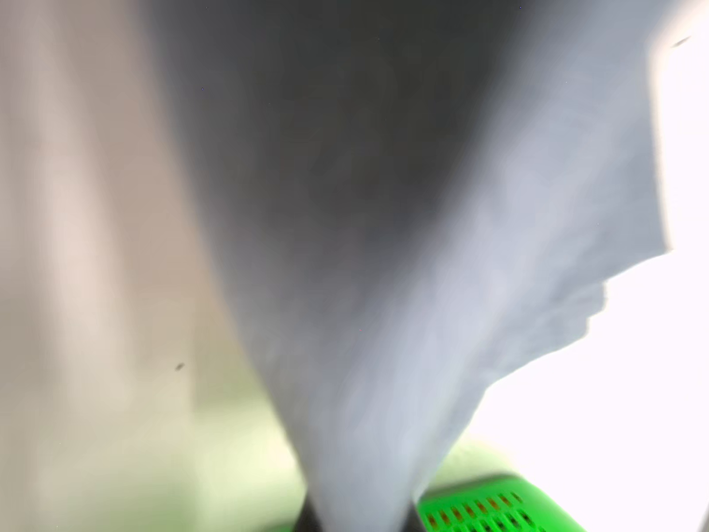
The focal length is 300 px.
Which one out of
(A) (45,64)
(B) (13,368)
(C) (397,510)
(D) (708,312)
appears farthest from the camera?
(D) (708,312)

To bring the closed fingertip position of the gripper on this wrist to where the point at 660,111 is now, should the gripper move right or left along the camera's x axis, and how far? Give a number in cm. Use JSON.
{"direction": "right", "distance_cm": 14.8}

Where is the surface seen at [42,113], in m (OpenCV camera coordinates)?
(-0.119, -0.055, 0.115)

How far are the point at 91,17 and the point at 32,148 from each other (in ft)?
0.169

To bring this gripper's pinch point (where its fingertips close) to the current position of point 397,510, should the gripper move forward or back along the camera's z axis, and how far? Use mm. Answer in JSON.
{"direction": "back", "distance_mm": 34}

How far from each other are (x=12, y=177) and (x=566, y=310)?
0.259 meters

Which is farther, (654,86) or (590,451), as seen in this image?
(590,451)

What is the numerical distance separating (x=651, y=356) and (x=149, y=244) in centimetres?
28.9

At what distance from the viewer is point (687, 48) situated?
138mm

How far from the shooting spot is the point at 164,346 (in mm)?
143

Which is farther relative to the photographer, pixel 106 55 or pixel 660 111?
pixel 660 111

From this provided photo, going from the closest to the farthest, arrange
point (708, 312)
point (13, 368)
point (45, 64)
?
point (45, 64) < point (13, 368) < point (708, 312)

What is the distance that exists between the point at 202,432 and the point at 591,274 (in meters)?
0.218

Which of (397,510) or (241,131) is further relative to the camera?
(241,131)

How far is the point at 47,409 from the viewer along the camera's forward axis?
143 mm

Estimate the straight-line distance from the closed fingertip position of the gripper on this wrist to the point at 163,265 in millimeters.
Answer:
106

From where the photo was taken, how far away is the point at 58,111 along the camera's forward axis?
0.115 m

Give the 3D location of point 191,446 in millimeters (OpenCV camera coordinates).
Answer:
(-84, 88, 158)

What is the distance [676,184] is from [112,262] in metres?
0.280

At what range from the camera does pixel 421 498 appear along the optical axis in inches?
7.12

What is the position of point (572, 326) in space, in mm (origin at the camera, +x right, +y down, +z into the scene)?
(122, 32, 165)

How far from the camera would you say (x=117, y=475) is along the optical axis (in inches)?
6.15

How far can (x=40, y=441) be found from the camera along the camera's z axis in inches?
5.76

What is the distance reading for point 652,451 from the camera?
207 mm

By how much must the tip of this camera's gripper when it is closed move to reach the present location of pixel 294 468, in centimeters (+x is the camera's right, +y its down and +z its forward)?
(-3.6, 5.7, 7.4)

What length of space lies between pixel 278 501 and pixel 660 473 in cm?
27.0

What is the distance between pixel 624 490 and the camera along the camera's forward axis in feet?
0.695
